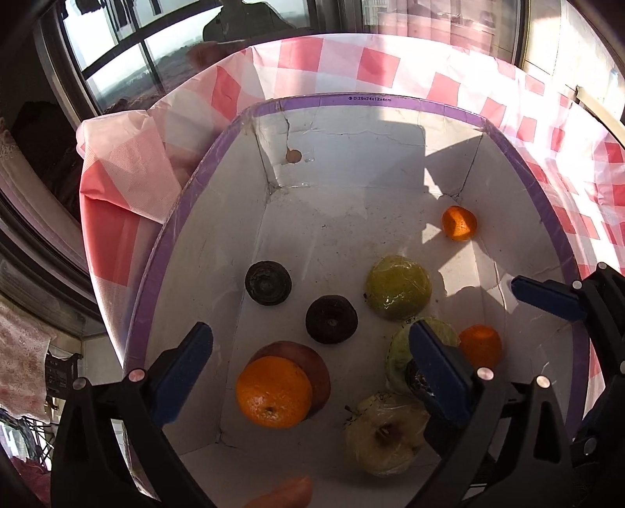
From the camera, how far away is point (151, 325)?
0.112m

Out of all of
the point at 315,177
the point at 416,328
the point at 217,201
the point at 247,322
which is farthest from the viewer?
the point at 315,177

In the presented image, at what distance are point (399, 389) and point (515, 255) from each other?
143 millimetres

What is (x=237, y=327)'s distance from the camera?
0.210 meters

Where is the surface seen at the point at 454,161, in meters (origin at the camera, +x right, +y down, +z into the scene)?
(0.155, -0.104, 0.214)

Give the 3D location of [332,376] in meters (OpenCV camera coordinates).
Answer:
(0.018, 0.097, 0.180)

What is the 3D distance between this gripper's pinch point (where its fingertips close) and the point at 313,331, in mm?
59

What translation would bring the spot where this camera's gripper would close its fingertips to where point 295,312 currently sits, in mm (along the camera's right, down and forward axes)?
(-14, 14, 81)

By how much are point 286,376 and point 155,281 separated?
0.298ft

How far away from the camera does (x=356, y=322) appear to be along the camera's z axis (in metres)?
0.186

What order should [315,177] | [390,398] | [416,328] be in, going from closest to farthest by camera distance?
[416,328] < [390,398] < [315,177]

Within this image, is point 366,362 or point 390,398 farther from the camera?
point 366,362

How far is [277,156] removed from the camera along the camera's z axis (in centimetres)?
24.8

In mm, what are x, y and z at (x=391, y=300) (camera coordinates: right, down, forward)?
(65, 35, 185)

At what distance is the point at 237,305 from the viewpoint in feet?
0.700

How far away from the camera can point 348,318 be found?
182 millimetres

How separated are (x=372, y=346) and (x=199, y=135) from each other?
0.762 feet

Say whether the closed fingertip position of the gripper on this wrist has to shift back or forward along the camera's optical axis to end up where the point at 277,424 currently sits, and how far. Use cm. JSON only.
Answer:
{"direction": "back", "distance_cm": 3.0}

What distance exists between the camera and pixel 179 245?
0.457 ft

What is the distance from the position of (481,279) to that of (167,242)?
271 mm

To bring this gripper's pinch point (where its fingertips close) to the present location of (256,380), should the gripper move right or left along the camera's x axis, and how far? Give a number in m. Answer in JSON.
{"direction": "left", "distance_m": 0.027}

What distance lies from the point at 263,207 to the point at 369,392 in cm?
21.8

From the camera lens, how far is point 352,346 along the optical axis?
0.191 meters

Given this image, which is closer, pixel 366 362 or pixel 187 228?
pixel 187 228

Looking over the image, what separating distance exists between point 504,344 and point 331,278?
0.571ft

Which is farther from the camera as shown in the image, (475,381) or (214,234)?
(214,234)

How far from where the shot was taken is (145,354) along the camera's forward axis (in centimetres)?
10.3
